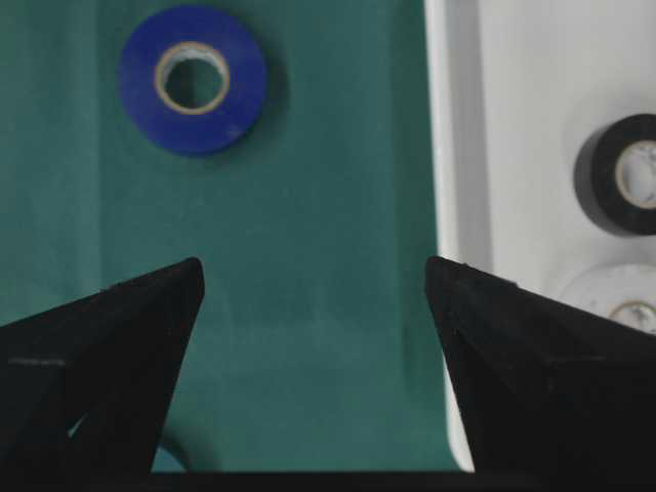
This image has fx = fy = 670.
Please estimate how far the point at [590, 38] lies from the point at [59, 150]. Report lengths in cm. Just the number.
29.9
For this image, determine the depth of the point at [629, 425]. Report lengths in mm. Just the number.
78
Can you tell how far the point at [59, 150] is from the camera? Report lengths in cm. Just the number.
34.4
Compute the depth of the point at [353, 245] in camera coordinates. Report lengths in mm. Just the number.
361
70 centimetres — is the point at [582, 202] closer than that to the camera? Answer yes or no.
Yes.
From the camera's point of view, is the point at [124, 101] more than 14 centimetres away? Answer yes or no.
Yes.
